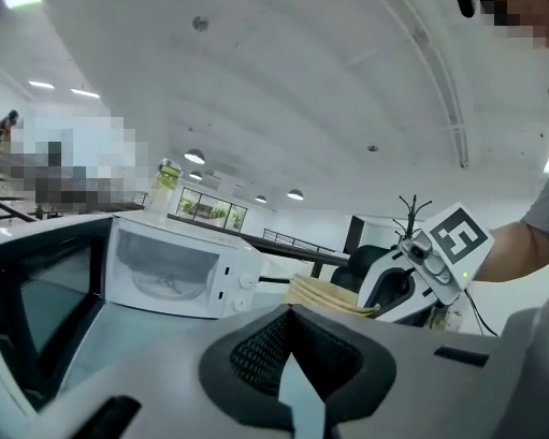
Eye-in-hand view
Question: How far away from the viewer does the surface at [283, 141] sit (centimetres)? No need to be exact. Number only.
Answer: 407

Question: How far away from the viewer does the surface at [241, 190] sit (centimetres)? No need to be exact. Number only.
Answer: 661

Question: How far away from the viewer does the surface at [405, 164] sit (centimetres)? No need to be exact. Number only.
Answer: 325

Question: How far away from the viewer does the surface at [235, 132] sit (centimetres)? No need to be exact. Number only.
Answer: 409

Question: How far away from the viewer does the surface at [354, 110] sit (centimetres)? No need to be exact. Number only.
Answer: 249

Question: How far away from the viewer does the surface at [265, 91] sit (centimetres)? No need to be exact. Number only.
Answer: 269

